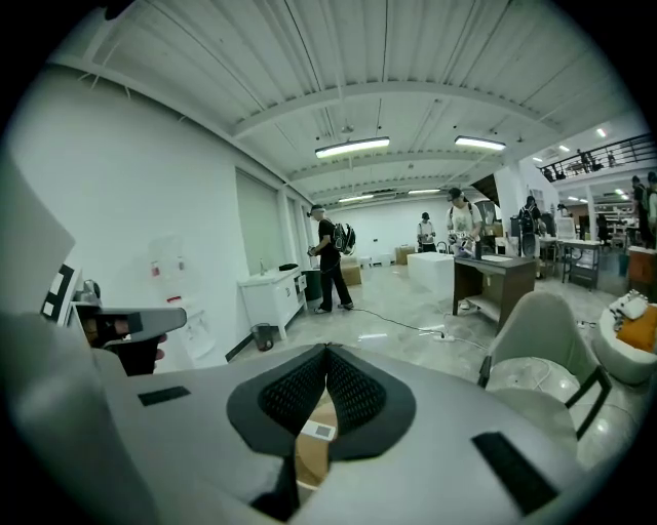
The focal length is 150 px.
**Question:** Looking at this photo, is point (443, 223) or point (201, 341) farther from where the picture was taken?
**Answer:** Point (443, 223)

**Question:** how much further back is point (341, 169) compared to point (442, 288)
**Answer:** 73 cm

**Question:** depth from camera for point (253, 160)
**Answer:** 224 cm

